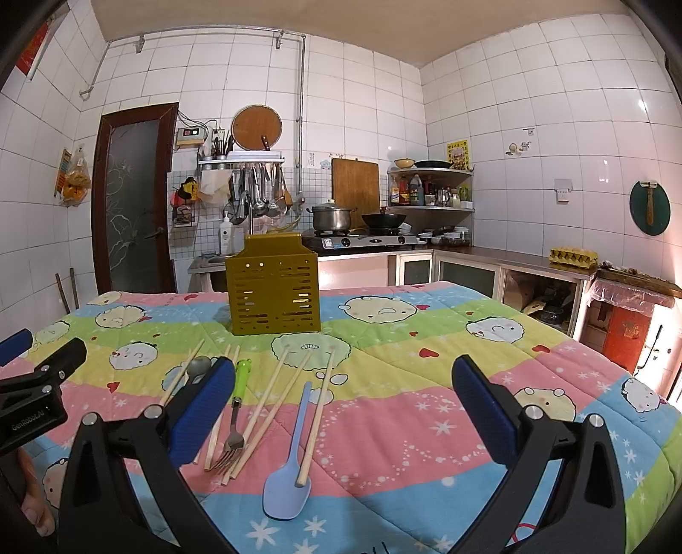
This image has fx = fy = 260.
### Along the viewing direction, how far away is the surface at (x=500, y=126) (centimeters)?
Roughly 156.9 cm.

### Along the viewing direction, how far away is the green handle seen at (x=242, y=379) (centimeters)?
Roughly 27.7 cm.

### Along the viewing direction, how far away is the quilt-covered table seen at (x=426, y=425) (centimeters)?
Roughly 20.2 cm.

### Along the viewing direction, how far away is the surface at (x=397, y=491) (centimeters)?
Roughly 13.7 cm.

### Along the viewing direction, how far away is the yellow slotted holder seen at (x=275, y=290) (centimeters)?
Roughly 41.4 cm.

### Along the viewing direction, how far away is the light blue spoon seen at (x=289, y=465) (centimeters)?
Roughly 16.5 cm.

